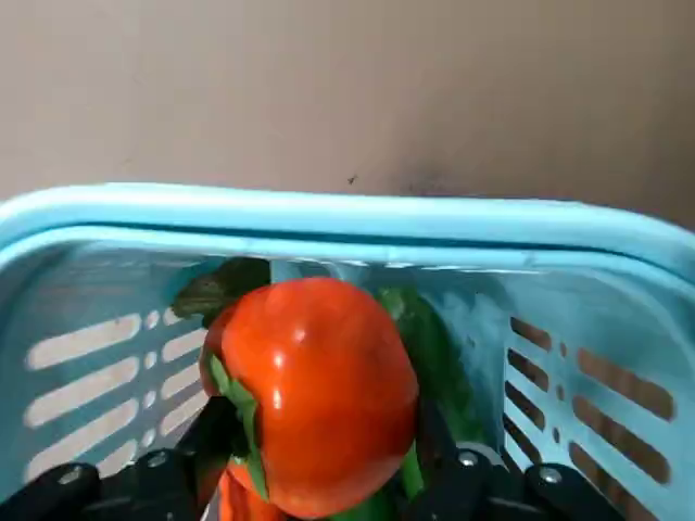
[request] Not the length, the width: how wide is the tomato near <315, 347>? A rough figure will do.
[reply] Roughly 5 cm.
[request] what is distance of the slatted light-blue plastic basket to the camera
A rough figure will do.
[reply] Roughly 15 cm.
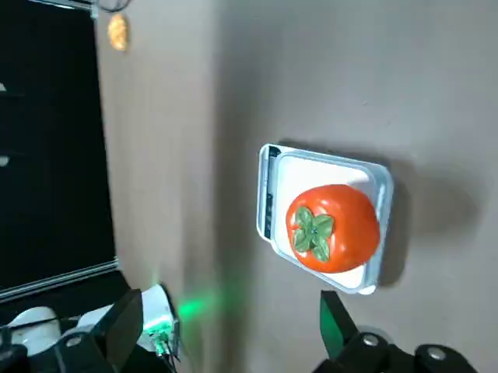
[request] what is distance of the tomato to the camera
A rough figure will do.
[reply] Roughly 25 cm.
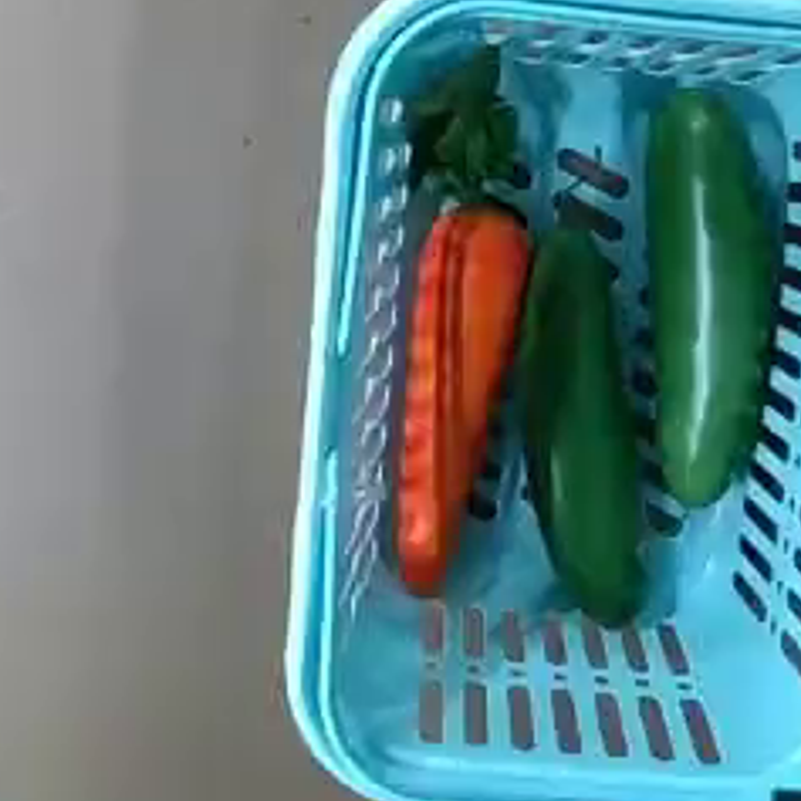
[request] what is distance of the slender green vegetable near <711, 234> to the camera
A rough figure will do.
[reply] Roughly 52 cm.
